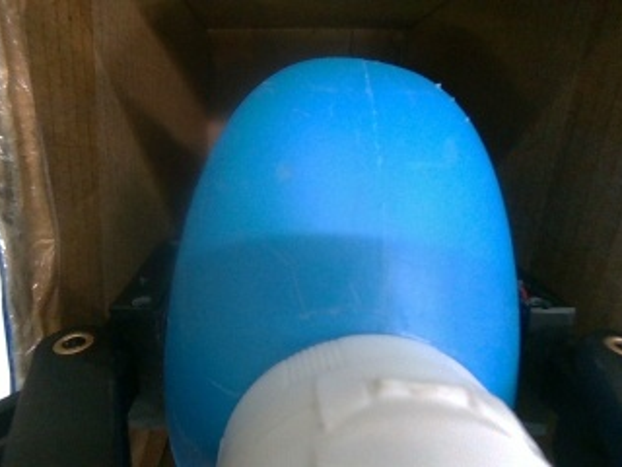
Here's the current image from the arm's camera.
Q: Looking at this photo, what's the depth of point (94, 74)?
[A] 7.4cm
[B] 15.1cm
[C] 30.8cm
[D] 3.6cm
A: A
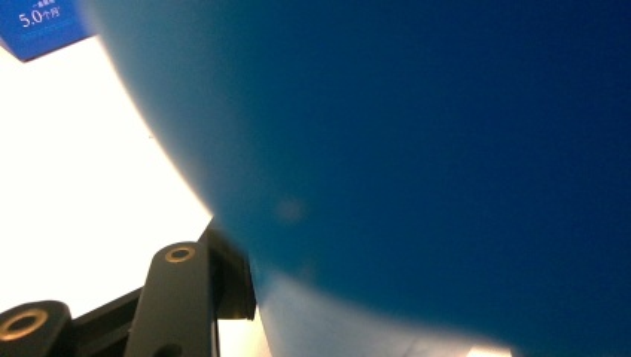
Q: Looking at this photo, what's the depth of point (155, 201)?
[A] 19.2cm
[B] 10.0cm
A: A
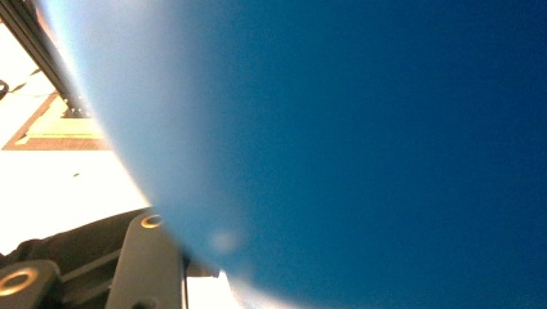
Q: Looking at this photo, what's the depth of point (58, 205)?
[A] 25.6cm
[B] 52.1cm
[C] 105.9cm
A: C
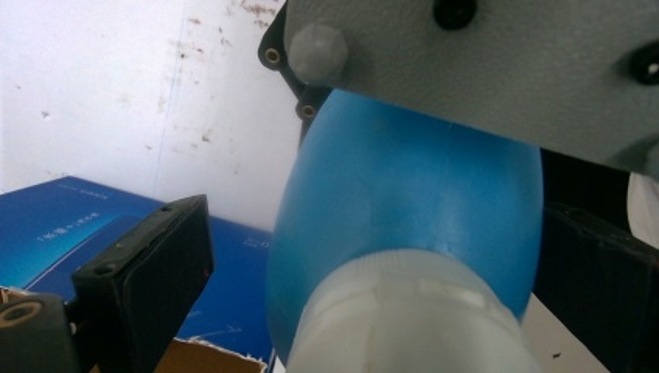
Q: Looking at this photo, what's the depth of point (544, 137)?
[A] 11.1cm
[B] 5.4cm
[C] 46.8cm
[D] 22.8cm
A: B
